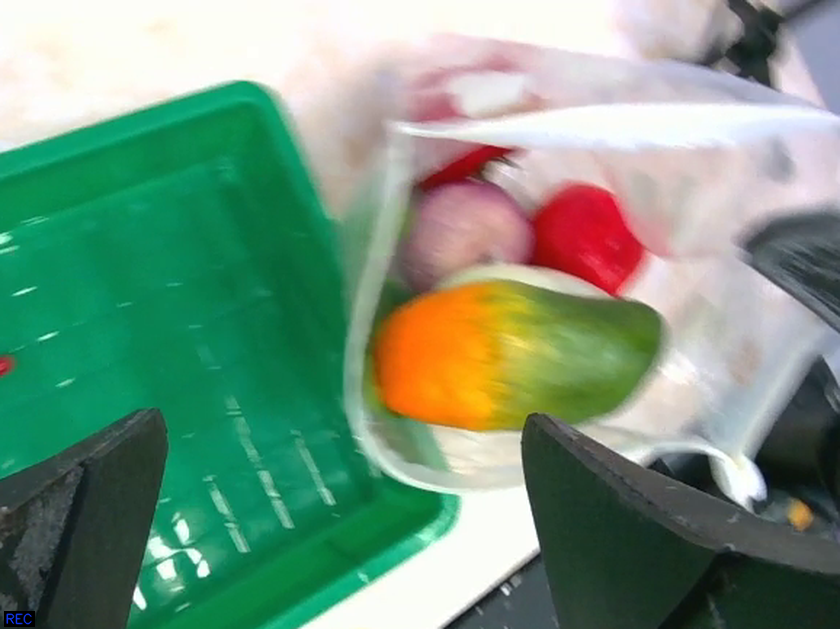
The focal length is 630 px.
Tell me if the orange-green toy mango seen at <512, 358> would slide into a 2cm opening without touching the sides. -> No.
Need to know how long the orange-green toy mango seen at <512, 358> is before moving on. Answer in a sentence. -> I'd say 10.9cm.
